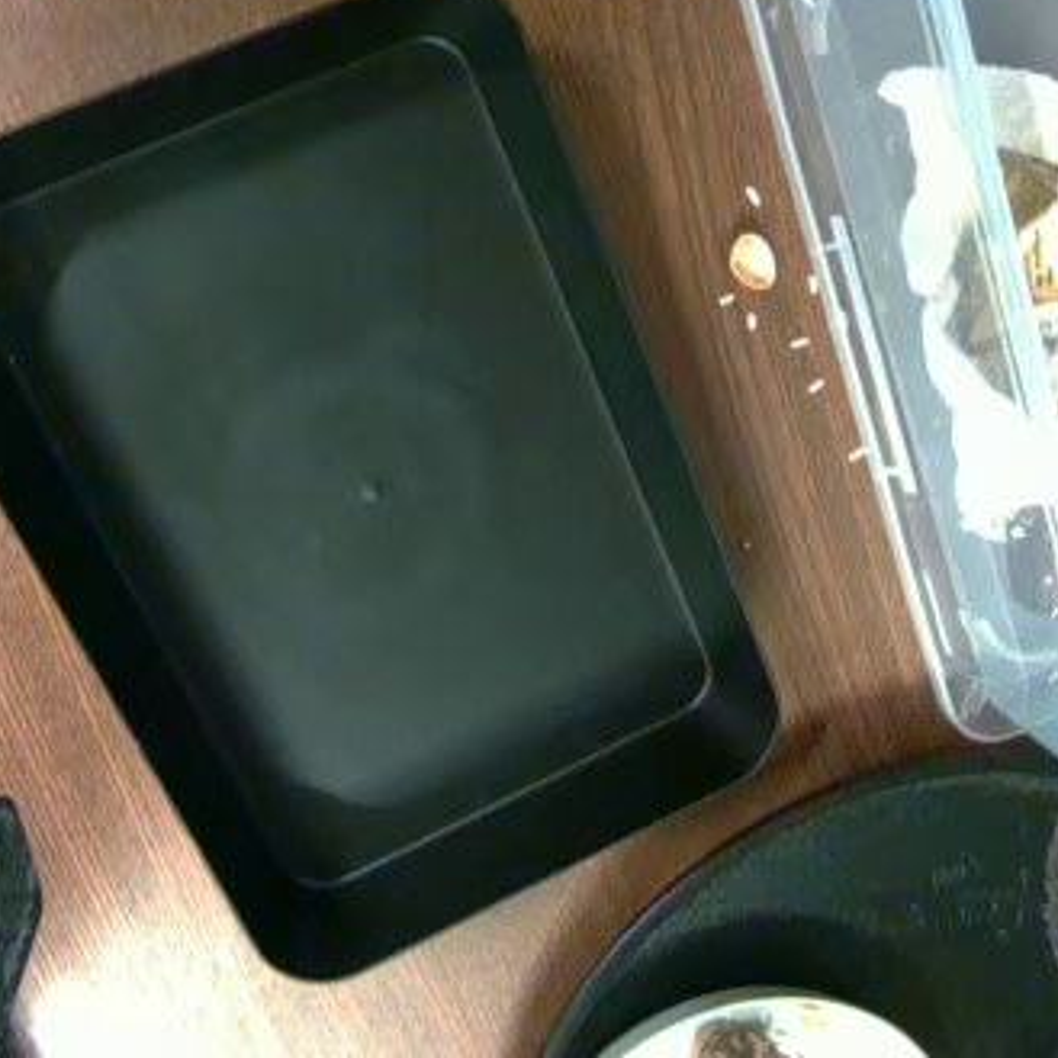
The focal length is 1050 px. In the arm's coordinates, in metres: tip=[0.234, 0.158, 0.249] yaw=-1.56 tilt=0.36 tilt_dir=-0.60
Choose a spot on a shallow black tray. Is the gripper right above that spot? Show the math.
Shallow black tray: pixel (249, 287)
Spot straight below the gripper: (378, 460)
Error right in the picture ≈ -0.039 m
Error up in the picture ≈ 0.056 m
Picture right, in the arm's axes = (cos(yaw), sin(yaw)) = (cos(-1.56), sin(-1.56)) = (0.011, -1.000)
Picture up, in the arm's axes = (-sin(yaw), cos(yaw)) = (1.000, 0.011)
Move = error right × picture right + error up × picture up = -0.039 × (0.011, -1.000) + 0.056 × (1.000, 0.011) = (0.056, 0.040) m
Goal = tip + move = (0.234, 0.158) + (0.056, 0.040) = (0.290, 0.198) m
Length of the move = √(0.056² + 0.040²) = 0.069 m
Lined up (within 0.02 m)? 0.069 ≥ 0.02, so no
